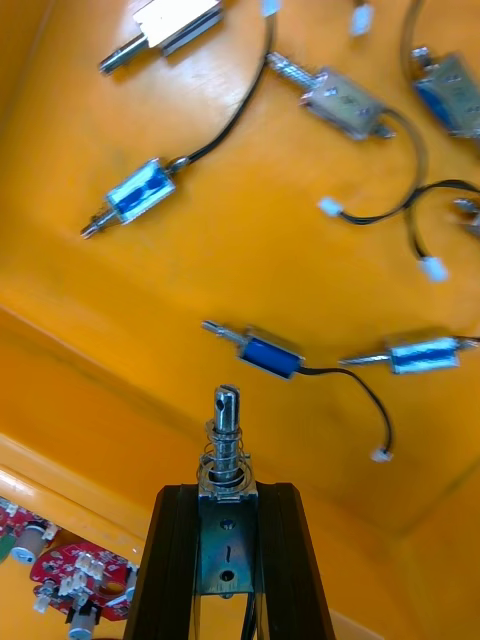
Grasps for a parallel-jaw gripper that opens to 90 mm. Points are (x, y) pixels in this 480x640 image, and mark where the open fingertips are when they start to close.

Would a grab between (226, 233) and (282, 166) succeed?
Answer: No

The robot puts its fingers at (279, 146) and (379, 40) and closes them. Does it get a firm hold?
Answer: Yes

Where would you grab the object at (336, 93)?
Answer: [[302, 140], [353, 54]]

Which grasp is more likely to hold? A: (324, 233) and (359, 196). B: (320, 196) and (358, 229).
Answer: A

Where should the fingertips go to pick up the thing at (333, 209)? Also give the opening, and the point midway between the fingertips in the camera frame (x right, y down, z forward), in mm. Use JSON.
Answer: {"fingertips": [[316, 238], [352, 177]], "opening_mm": 30, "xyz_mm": [47, -46, 177]}

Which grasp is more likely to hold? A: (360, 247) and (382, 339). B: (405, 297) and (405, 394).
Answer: B

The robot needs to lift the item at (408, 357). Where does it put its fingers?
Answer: [[388, 317], [396, 383]]

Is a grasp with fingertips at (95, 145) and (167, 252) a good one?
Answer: Yes

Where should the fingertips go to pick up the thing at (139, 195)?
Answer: [[110, 161], [159, 234]]

